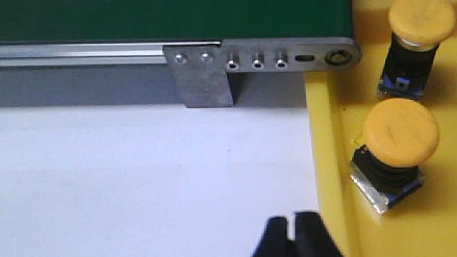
estimated width of the yellow mushroom-capped button at x=400, y=127 (m): 0.037
range to the yellow mushroom-capped button at x=400, y=127 (m): 0.255
